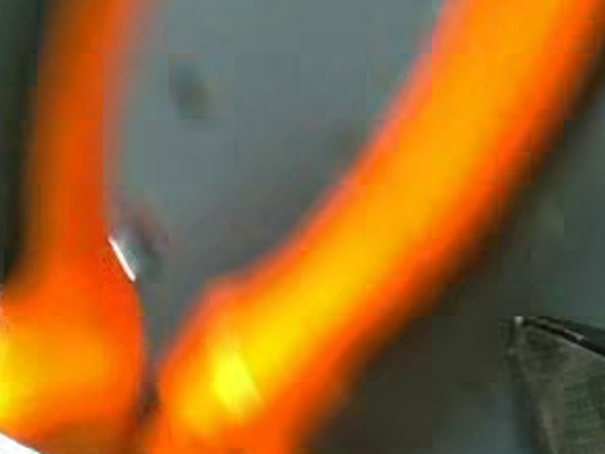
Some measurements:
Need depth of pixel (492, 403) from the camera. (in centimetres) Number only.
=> 10.8
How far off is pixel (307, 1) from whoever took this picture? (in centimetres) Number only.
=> 10.9
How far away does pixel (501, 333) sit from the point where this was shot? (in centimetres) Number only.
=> 10.5
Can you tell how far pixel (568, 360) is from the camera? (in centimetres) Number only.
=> 9.8
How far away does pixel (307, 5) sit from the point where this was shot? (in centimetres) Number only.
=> 10.9
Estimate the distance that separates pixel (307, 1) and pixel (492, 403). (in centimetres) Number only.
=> 5.7
